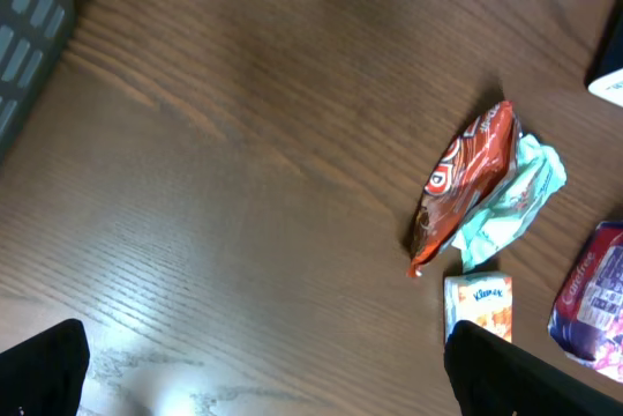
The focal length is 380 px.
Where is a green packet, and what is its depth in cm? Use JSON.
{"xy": [497, 221], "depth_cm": 30.1}
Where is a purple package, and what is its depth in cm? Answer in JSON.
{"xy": [590, 325], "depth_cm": 31.6}
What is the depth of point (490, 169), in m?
0.308
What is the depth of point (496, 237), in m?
0.305
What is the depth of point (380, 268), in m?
0.338
